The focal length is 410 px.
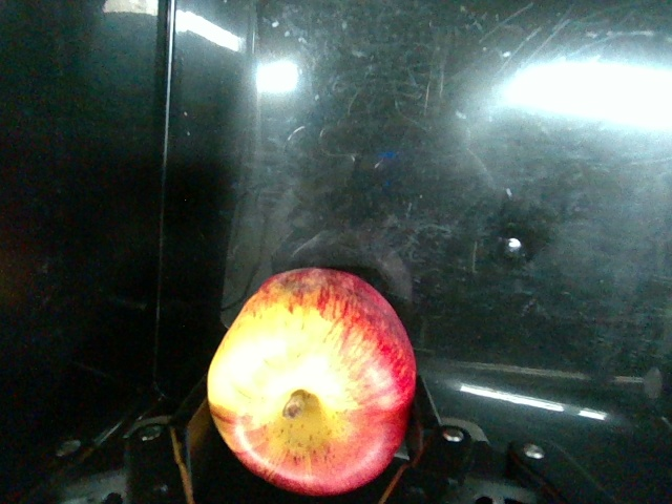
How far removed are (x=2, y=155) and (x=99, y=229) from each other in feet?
0.14

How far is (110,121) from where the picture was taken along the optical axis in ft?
0.47

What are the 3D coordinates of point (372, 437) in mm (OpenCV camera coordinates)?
(10, 54, 121)

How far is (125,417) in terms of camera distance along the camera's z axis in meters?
0.18

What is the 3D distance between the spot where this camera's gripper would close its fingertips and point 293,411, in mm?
46

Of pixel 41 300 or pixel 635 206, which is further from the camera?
pixel 635 206

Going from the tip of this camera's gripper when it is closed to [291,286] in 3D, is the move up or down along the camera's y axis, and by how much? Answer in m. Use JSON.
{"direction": "up", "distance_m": 0.053}

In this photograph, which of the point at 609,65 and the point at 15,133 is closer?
the point at 15,133

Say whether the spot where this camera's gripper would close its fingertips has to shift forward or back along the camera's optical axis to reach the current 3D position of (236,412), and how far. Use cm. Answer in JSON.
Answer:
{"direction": "back", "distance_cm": 4.2}

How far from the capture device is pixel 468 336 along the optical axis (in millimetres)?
173

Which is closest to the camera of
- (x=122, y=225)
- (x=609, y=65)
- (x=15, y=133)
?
(x=15, y=133)

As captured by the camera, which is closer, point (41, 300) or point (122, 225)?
point (41, 300)

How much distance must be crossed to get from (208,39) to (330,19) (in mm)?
49

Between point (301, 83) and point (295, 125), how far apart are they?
1.6 cm

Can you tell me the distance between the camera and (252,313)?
0.13m

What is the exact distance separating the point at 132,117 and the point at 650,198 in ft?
0.64

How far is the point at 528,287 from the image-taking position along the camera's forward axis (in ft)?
0.54

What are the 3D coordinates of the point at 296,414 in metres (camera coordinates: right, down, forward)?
(-0.013, 0.047, 0.122)

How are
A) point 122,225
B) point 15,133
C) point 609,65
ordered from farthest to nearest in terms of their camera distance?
1. point 122,225
2. point 609,65
3. point 15,133

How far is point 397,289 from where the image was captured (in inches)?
6.82

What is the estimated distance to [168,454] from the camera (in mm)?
104

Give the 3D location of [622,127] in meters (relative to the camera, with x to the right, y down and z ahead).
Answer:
(0.101, -0.046, 0.144)

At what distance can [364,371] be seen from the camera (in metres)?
0.12

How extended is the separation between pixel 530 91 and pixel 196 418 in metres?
0.16

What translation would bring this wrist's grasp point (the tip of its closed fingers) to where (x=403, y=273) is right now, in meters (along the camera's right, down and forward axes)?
(0.037, -0.055, 0.007)

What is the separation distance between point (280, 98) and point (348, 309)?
0.09 meters

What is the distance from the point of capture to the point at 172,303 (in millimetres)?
194
